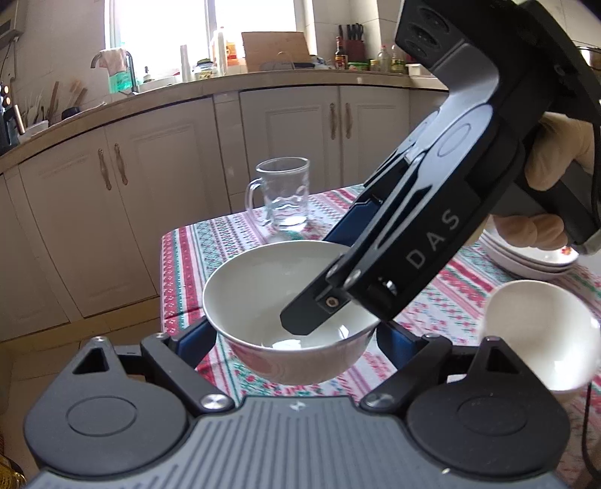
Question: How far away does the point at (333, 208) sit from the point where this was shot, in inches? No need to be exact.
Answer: 19

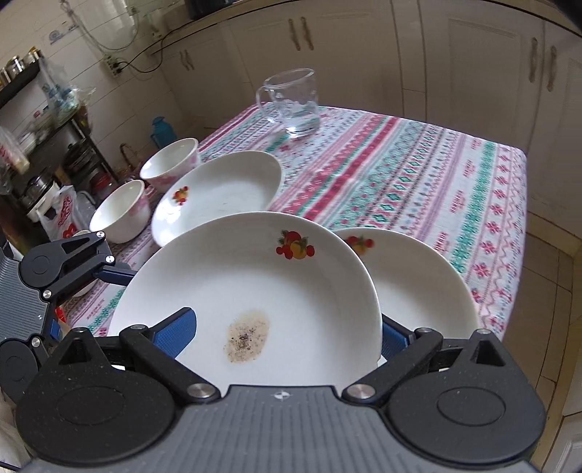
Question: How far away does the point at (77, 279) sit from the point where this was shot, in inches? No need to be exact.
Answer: 6

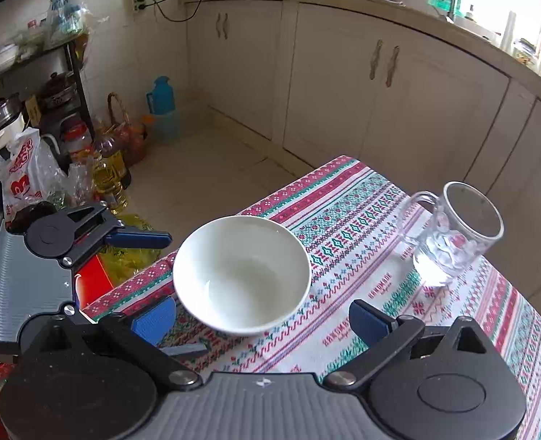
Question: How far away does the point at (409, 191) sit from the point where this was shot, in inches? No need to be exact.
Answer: 33

